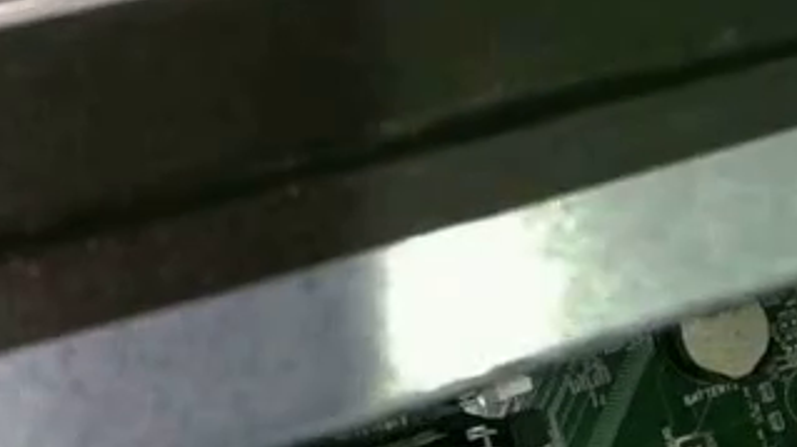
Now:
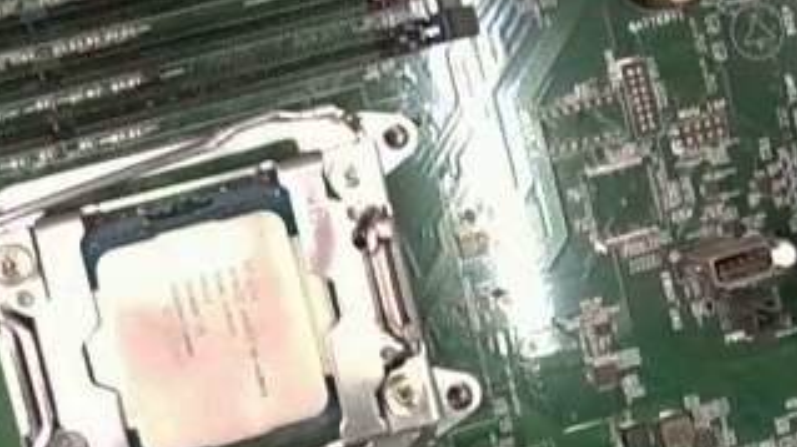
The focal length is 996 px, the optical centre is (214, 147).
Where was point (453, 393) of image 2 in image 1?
out of view
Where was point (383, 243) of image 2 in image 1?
out of view
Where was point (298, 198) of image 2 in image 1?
out of view
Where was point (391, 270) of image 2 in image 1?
out of view
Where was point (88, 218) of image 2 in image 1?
out of view
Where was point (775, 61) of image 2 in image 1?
out of view
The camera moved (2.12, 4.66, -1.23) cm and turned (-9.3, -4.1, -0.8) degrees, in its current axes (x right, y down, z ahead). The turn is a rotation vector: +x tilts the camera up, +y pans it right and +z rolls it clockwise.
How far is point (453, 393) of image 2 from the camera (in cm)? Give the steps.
Match in image 1: out of view, so can't triangulate
Estimated depth ≈ 20.8 cm
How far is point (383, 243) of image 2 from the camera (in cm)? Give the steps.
Match in image 1: out of view, so can't triangulate
Estimated depth ≈ 20.1 cm
